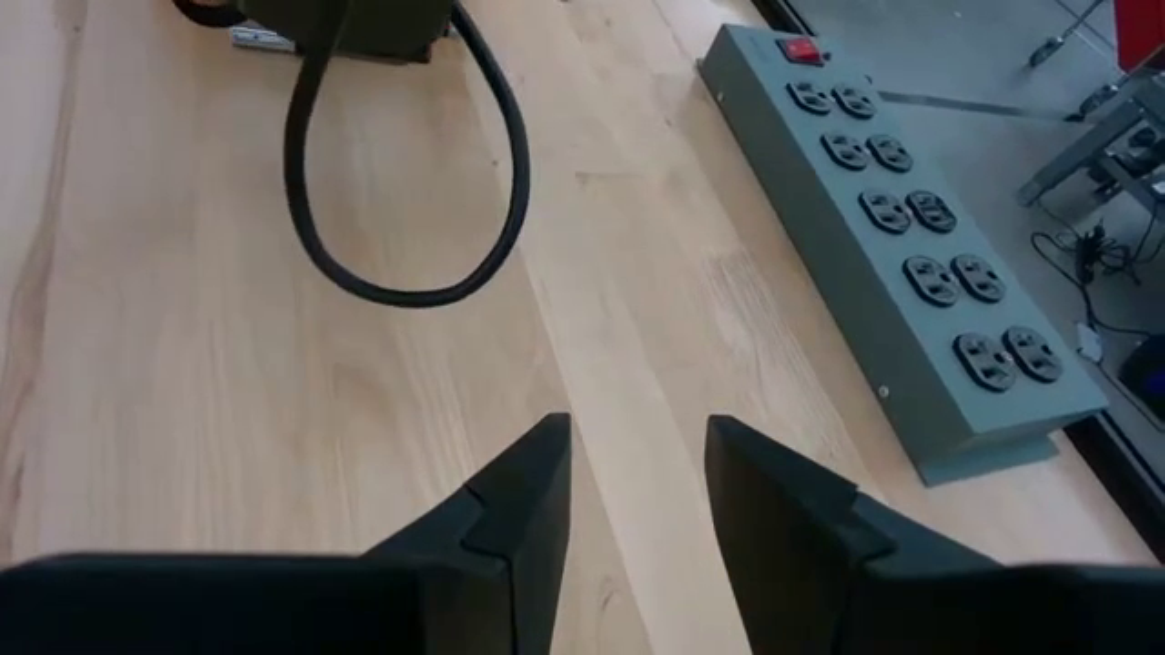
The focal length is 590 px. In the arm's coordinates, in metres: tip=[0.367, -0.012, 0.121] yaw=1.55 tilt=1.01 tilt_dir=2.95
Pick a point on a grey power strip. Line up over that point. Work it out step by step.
Grey power strip: pixel (980, 382)
Spot straight below the gripper: (525, 589)
Error right in the picture ≈ 0.212 m
Error up in the picture ≈ 0.098 m
Picture right, in the arm's axes = (cos(yaw), sin(yaw)) = (cos(1.55), sin(1.55)) = (0.021, 1.000)
Picture up, in the arm's axes = (-sin(yaw), cos(yaw)) = (-1.000, 0.021)
Move = error right × picture right + error up × picture up = 0.212 × (0.021, 1.000) + 0.098 × (-1.000, 0.021) = (-0.094, 0.214) m
Target = tip + move = (0.367, -0.012) + (-0.094, 0.214) = (0.273, 0.202) m
Length of the move = √((-0.094)² + 0.214²) = 0.234 m
Already lined up (within 0.02 m)? 0.234 ≥ 0.02, so no
